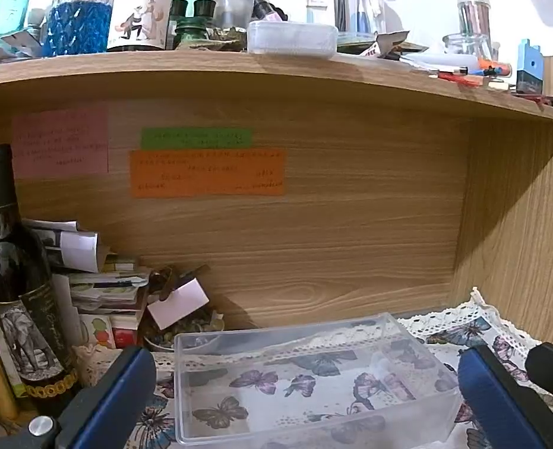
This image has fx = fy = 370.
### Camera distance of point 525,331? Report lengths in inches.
about 16.5 in

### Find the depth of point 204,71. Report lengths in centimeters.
about 24.1 cm

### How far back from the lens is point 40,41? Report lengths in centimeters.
about 23.5 cm

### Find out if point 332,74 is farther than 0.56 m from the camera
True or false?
false

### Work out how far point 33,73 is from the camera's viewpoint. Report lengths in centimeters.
about 20.4 cm

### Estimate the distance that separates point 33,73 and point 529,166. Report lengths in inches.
about 22.4 in

